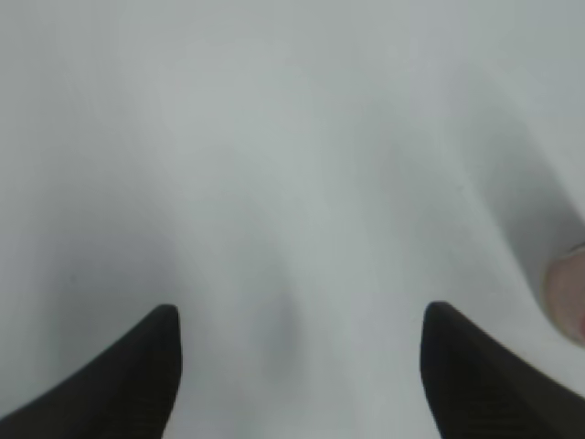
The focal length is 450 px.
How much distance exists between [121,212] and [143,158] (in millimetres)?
34

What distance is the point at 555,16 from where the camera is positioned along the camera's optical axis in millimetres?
375

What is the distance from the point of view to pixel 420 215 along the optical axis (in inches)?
10.71

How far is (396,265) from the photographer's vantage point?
0.839 feet

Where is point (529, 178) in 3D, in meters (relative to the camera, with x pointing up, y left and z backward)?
(0.017, -0.157, -0.300)

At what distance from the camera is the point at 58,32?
277mm

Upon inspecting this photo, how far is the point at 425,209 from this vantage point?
0.899 feet

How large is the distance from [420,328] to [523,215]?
107 mm

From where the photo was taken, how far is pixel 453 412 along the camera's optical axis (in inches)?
3.97

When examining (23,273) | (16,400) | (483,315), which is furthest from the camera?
(483,315)

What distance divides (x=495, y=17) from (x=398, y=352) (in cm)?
27.8

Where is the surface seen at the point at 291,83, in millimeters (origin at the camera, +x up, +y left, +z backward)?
(79, 1, -294)

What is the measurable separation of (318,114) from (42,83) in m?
0.163

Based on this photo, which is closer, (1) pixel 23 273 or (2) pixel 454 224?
(1) pixel 23 273

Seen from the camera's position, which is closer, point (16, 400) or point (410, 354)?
point (16, 400)

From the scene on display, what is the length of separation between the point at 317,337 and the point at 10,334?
14.4cm

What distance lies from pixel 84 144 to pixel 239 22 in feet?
0.436

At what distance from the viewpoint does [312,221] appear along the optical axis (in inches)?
10.13

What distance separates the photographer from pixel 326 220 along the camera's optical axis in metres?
0.259

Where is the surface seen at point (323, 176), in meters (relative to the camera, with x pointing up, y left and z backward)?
(0.017, -0.019, -0.270)

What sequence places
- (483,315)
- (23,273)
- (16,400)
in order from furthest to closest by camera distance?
1. (483,315)
2. (23,273)
3. (16,400)

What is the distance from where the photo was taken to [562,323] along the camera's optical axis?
0.248 m

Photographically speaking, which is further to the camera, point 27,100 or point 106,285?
point 27,100
